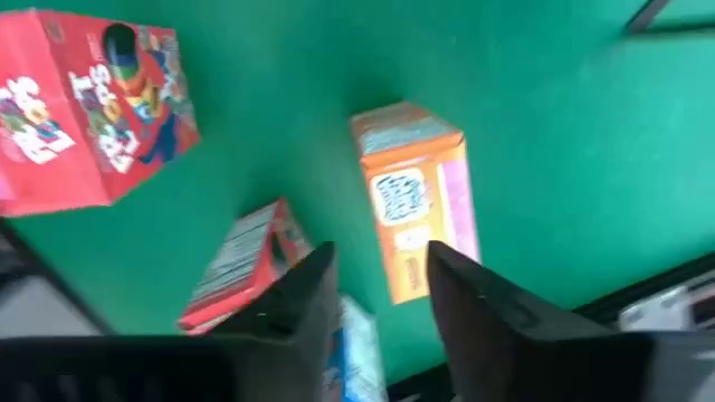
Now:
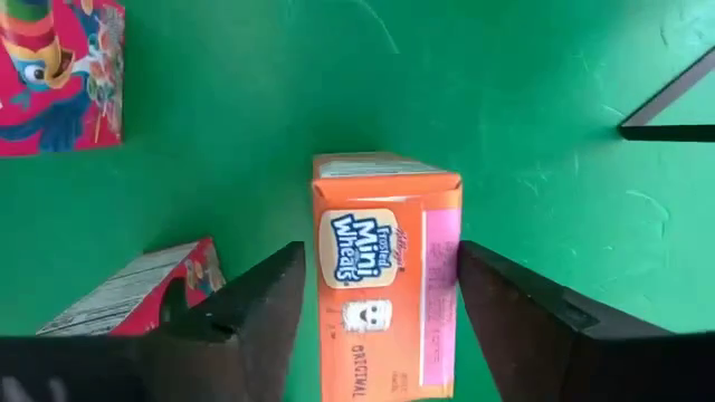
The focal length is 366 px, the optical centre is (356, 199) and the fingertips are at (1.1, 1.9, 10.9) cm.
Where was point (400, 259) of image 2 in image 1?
[429, 198]
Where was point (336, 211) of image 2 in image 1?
[379, 176]
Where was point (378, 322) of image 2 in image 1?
[419, 241]
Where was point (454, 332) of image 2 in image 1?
[473, 238]
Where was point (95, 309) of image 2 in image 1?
[229, 263]
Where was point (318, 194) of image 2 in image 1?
[365, 167]
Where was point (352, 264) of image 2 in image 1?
[396, 208]
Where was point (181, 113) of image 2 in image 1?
[238, 103]
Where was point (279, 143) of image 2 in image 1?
[321, 107]
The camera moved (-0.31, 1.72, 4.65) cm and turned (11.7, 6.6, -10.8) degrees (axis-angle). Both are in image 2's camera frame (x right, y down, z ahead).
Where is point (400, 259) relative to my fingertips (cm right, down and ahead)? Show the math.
Match in image 1: (429, 198)
Lens distortion: small
With the camera's turn undone = (429, 198) rotated by (-11.7, -6.6, 10.8) degrees = (379, 283)
Disparity in y = 283 − 259 = 24 px
Pixels from centre = 283 − 199 = 84 px
Depth = (focal length × move down − pixels from centre × move ahead) ÷ disparity = (366 × 1.72 − 84 × 4.65) ÷ 24 = (629.52 − 390.6) ÷ 24 = 238.92 ÷ 24 = 10.0 cm
Right of the camera = (x − centre x) × depth ÷ focal length = (400 − 356) × 10.0 ÷ 366 = 1.2 cm
Down from the camera = (y − centre y) × depth ÷ focal length = (259 − 199) × 10.0 ÷ 366 = 1.6 cm
Offset = (right, down, depth) − fingertips = (1.2, 1.6, 10.0) − (1.1, 1.9, 10.9) = (0.1, -0.3, -0.9) cm
Would closing now pinch that exact spot? yes
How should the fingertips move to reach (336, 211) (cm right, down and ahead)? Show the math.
Match in image 1: (379, 176)
Lens distortion: small
With the camera's turn undone = (379, 176) rotated by (-11.7, -6.6, 10.8) degrees = (334, 252)
Disparity in y = 252 − 211 = 41 px
Pixels from centre = 252 − 199 = 53 px
Depth = (focal length × move down − pixels from centre × move ahead) ÷ disparity = (366 × 1.72 − 53 × 4.65) ÷ 41 = (629.52 − 246.45) ÷ 41 = 383.07 ÷ 41 = 9.3 cm
Right of the camera = (x − centre x) × depth ÷ focal length = (336 − 356) × 9.3 ÷ 366 = -0.5 cm
Down from the camera = (y − centre y) × depth ÷ focal length = (211 − 199) × 9.3 ÷ 366 = 0.3 cm
Offset = (right, down, depth) − fingertips = (-0.5, 0.3, 9.3) − (1.1, 1.9, 10.9) = (-1.6, -1.6, -1.6) cm
Would closing now pinch that exact spot? no
